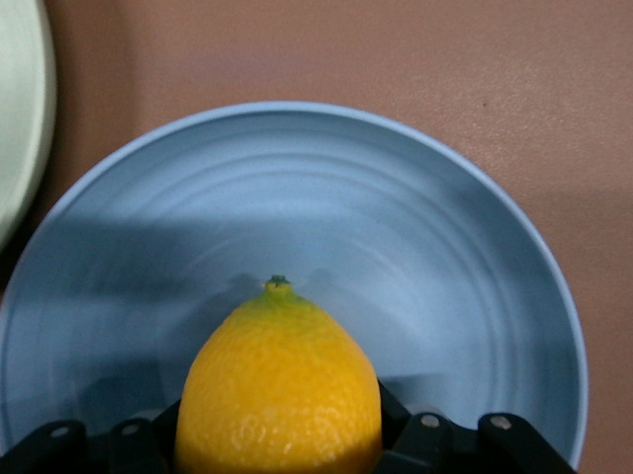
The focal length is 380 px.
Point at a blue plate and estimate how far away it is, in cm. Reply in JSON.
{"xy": [297, 197], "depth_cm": 13.5}
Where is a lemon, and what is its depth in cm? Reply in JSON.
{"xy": [282, 395], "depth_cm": 9.1}
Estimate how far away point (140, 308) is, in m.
0.141
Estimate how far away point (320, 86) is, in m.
0.140
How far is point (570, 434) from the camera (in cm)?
12.6
